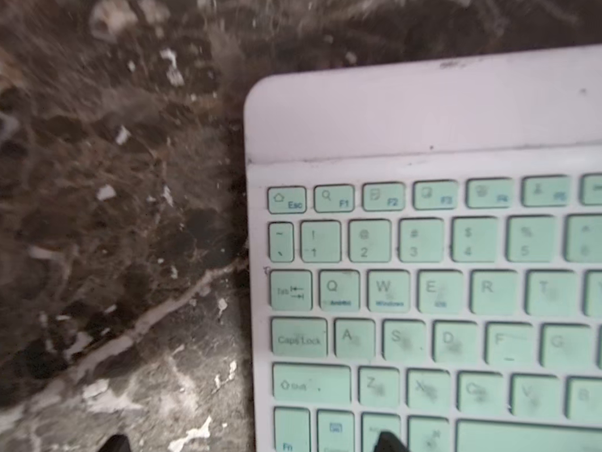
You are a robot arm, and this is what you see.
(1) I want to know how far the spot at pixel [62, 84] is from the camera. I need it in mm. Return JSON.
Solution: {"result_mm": 126}
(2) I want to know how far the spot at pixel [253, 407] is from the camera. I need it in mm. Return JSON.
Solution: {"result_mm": 159}
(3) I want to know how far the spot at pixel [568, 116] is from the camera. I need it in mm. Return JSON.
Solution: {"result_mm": 134}
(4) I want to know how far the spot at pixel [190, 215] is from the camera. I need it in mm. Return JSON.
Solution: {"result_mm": 147}
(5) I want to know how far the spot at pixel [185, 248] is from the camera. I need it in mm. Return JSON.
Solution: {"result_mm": 146}
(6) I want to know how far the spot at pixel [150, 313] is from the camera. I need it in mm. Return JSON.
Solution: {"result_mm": 140}
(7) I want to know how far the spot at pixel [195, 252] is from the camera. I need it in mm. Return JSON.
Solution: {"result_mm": 148}
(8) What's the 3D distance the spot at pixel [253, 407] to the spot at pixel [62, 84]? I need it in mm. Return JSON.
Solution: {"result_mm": 139}
